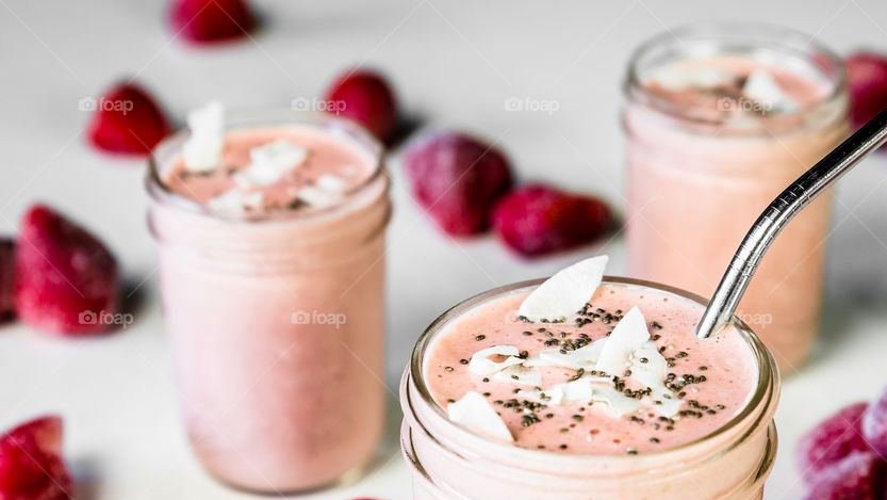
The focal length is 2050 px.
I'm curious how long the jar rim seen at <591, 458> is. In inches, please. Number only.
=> 2.7
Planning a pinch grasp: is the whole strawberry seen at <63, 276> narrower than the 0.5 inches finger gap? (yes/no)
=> no
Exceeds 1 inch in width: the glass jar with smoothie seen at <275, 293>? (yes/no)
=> yes
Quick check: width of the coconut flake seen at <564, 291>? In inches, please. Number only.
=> 0.3
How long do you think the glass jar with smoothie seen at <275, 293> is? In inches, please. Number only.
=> 3.7
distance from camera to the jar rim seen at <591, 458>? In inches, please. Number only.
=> 14.7
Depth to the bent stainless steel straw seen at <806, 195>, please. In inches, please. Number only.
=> 15.8
